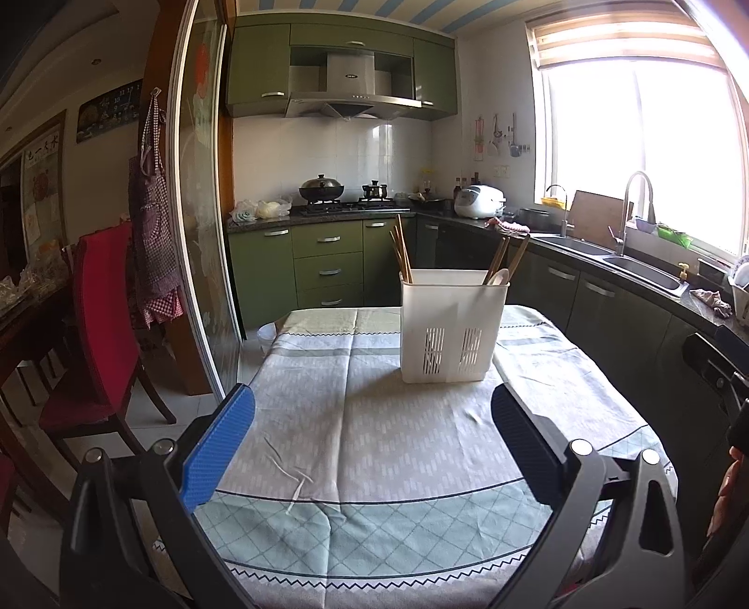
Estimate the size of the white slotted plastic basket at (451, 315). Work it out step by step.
True size ≈ 16.6 cm
Edges: (453, 381), (454, 270)
Size in the image = √((454 − 453)² + (381 − 270)²) = 111 px
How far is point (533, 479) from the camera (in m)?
0.068
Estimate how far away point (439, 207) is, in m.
2.082
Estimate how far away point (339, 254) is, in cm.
188.6
